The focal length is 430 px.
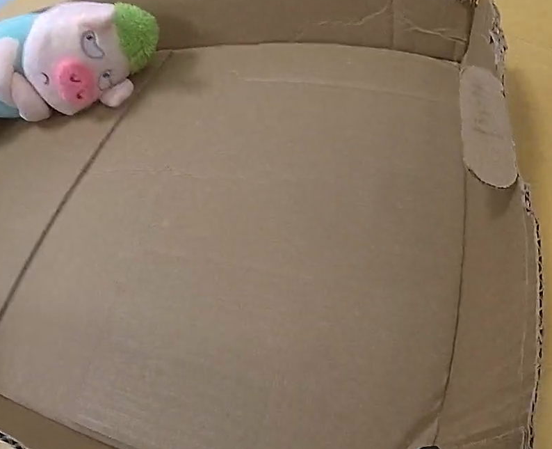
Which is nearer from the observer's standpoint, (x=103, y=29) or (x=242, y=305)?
(x=242, y=305)

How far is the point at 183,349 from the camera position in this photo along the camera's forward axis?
183mm

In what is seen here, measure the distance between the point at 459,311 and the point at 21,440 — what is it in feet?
0.592

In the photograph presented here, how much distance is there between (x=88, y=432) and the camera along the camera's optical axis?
0.534 ft

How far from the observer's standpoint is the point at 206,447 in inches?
6.04

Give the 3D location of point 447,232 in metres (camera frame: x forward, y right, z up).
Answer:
(0.200, 0.084, 0.000)

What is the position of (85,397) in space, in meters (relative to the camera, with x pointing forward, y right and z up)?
(0.174, -0.089, -0.078)

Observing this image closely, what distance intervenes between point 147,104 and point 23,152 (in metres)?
0.111

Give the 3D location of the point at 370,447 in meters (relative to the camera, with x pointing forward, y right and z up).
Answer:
(0.144, 0.038, -0.082)

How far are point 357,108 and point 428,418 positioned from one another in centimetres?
18.7

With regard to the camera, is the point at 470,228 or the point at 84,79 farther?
the point at 84,79

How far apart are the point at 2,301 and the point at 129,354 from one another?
10.4 cm

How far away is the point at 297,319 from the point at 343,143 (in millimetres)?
112

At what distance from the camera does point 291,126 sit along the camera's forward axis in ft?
0.856

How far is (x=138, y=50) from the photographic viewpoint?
32.2cm

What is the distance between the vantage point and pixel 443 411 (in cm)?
14.7

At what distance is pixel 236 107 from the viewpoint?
0.282 meters

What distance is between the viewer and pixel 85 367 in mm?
184

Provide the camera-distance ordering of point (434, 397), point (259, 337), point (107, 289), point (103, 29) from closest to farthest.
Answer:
1. point (434, 397)
2. point (259, 337)
3. point (107, 289)
4. point (103, 29)

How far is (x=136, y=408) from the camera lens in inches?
6.60

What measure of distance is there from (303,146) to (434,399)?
15.5 cm

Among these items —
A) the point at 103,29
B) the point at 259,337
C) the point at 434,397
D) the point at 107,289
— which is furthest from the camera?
the point at 103,29

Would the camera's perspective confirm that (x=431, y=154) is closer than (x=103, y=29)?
Yes
